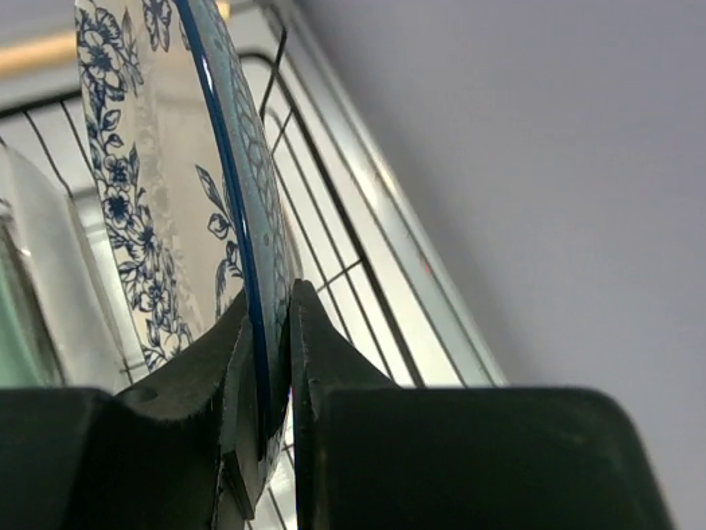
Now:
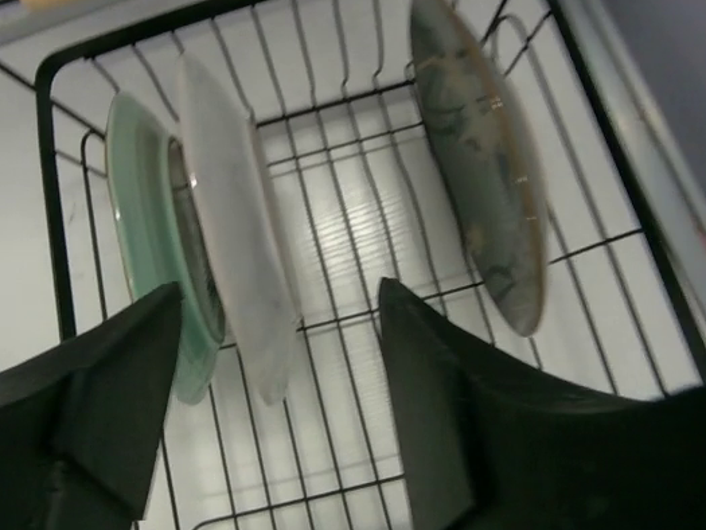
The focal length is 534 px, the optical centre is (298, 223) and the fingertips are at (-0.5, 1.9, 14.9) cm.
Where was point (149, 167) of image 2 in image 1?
out of view
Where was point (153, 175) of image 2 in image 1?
out of view
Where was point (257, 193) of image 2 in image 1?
[79, 259]
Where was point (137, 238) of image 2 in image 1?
out of view
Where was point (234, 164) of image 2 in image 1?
[59, 239]
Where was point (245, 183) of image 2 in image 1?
[68, 251]
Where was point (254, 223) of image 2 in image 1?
[79, 284]
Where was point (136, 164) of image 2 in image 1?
out of view
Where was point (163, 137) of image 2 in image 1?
out of view
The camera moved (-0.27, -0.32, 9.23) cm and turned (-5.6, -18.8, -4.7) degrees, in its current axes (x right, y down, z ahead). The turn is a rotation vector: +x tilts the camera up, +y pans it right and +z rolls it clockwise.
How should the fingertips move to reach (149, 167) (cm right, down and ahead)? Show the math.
Match in image 1: out of view, so can't triangulate
Depth ~ 27.4 cm
Right of the camera = (x - centre x) * depth / focal length = (149 - 298) * 27.4 / 534 = -7.6 cm
Down from the camera = (y - centre y) * depth / focal length = (167 - 223) * 27.4 / 534 = -2.9 cm
From the fingertips = (right, down, depth) - fingertips = (-7.6, -2.9, 27.4) - (-0.5, 1.9, 14.9) = (-7.1, -4.8, 12.5) cm
Would the fingertips close on that exact spot? no
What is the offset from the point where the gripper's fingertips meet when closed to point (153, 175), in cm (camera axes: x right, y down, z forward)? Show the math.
Match in image 1: out of view, so can't triangulate
Depth ~ 27.5 cm
Right of the camera = (x - centre x) * depth / focal length = (153 - 298) * 27.5 / 534 = -7.5 cm
Down from the camera = (y - centre y) * depth / focal length = (175 - 223) * 27.5 / 534 = -2.5 cm
From the fingertips = (right, down, depth) - fingertips = (-7.5, -2.5, 27.5) - (-0.5, 1.9, 14.9) = (-7.0, -4.4, 12.6) cm
Would the fingertips close on that exact spot? no
